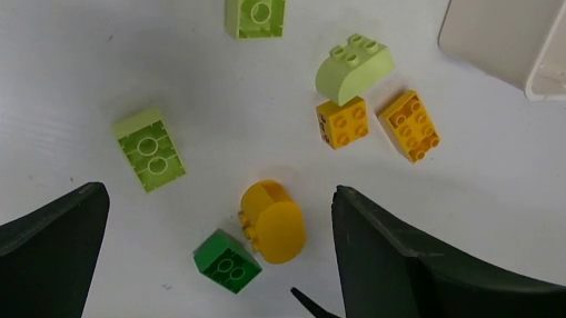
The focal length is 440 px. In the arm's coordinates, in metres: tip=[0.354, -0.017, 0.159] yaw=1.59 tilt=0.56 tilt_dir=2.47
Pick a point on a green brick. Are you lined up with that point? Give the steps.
Green brick: at (227, 262)
Where the gripper would land: (134, 74)
Gap right in the image: about 0.057 m
Gap up in the image: about -0.155 m
Image right, in the arm's axes = (cos(yaw), sin(yaw)) = (cos(1.59), sin(1.59)) = (-0.019, 1.000)
Image up, in the arm's axes = (-sin(yaw), cos(yaw)) = (-1.000, -0.019)
Move = gap right * image right + gap up * image up = 0.057 * (-0.019, 1.000) + (-0.155) * (-1.000, -0.019) = (0.154, 0.060) m
New position = tip + move = (0.354, -0.017) + (0.154, 0.060) = (0.508, 0.043) m
Length of the move = sqrt(0.154^2 + 0.060^2) = 0.165 m
Lined up (within 0.02 m)? 0.165 >= 0.02, so no
